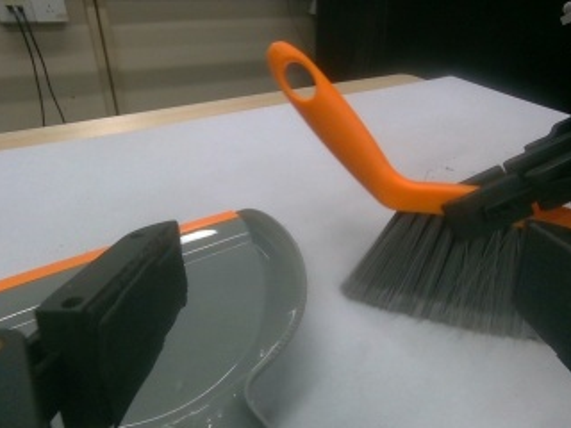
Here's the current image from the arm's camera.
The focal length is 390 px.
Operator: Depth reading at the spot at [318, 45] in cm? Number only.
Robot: 164.3
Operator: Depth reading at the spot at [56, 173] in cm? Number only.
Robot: 33.1
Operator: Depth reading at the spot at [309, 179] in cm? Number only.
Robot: 34.6
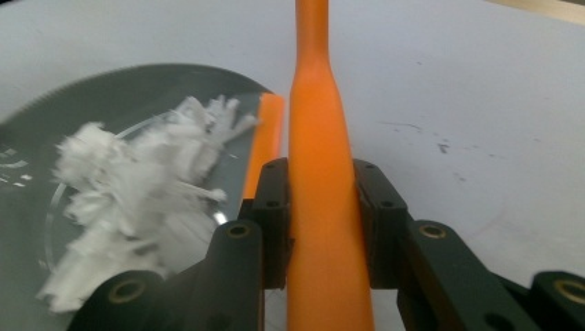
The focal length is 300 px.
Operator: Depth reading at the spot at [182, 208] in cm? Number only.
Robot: 16.4
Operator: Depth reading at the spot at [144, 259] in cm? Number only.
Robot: 13.9
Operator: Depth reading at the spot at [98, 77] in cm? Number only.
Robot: 19.7
